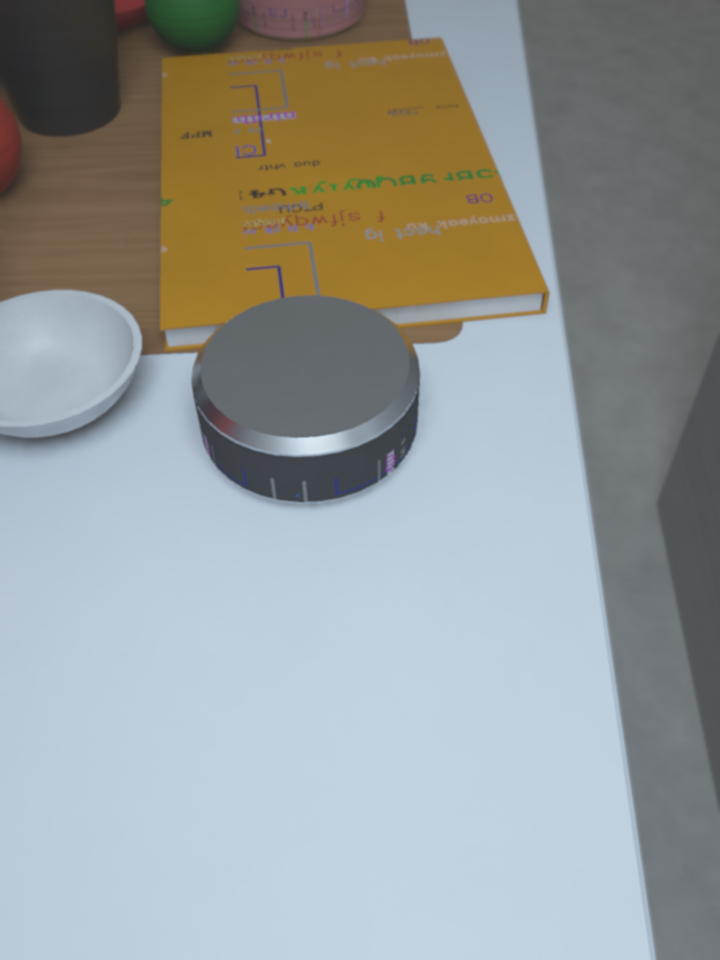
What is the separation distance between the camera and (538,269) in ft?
1.34

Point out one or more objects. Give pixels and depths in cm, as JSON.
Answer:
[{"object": "book", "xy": [333, 189], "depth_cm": 45.2}]

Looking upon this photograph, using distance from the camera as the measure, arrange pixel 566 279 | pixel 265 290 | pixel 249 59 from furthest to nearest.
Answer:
pixel 566 279 > pixel 249 59 > pixel 265 290

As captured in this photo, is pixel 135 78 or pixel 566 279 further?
pixel 566 279

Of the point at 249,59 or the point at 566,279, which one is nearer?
the point at 249,59

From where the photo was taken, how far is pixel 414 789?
0.27 meters

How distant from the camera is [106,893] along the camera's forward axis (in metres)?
0.25

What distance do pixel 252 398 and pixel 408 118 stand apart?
0.24 metres

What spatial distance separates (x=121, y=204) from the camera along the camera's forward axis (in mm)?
469

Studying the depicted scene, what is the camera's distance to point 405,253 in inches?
16.46

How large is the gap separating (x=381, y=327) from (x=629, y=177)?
4.847ft

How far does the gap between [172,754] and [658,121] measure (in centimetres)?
181.1

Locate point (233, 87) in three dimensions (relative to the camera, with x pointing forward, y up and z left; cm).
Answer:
(52.0, 22.1, 7.1)

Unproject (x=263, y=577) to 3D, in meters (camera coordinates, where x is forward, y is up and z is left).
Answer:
(0.321, -0.034, 0.033)

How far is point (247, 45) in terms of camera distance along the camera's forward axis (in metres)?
0.58

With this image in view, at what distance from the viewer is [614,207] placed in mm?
1603

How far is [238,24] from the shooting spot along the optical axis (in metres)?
0.60

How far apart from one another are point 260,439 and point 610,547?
2.927 ft
